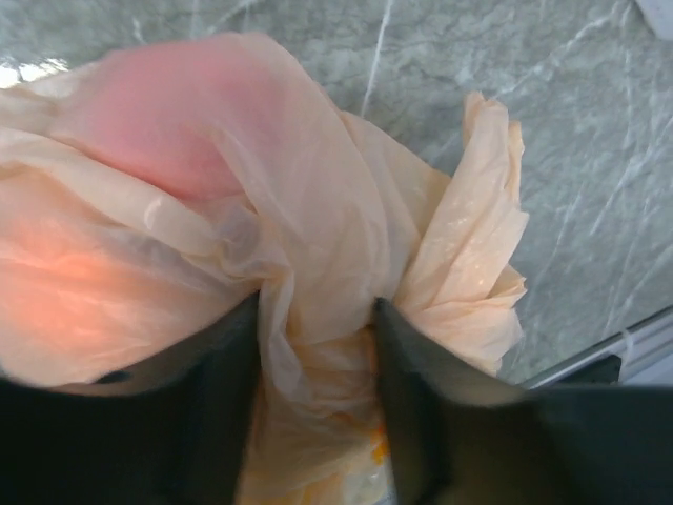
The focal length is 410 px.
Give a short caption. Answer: Gripper closing on a peach-coloured bag
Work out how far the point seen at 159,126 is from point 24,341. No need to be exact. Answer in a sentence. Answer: It's about 3 in.
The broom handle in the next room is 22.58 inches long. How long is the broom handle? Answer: The broom handle is 22.58 inches long.
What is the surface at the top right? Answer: It is a grey, marble-look surface with white veins.
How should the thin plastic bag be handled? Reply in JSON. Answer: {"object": "thin plastic bag", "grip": "gather several folds together", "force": "gentle", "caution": "lift slowly to avoid tearing it"}
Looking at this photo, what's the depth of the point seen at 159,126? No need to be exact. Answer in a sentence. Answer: The depth is 5 in.
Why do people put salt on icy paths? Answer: Salt lowers the freezing point of water, which helps the ice melt.
